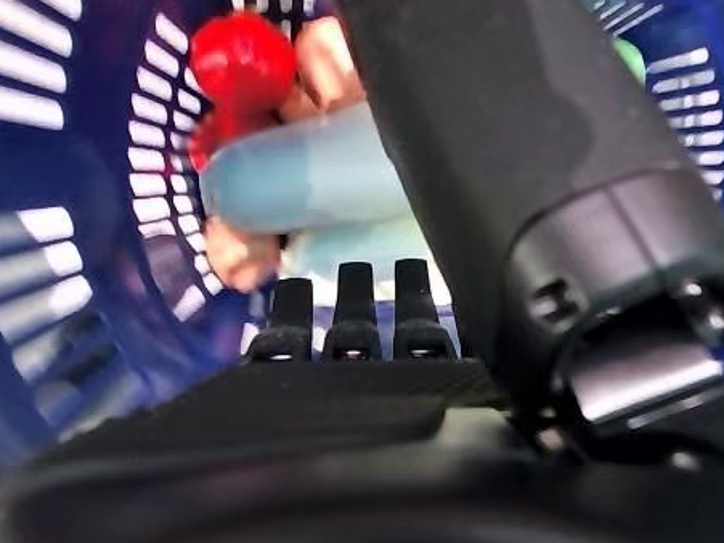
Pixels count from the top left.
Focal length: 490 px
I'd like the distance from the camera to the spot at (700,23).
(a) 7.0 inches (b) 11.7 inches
b

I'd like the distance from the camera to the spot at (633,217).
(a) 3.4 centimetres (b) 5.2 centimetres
b

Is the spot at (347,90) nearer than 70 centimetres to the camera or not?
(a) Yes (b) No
a

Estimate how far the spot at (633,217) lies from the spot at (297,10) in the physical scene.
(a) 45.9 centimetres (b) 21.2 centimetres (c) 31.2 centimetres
c

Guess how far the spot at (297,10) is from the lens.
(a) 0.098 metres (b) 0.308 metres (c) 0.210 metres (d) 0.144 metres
b

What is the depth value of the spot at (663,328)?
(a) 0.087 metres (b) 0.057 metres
b

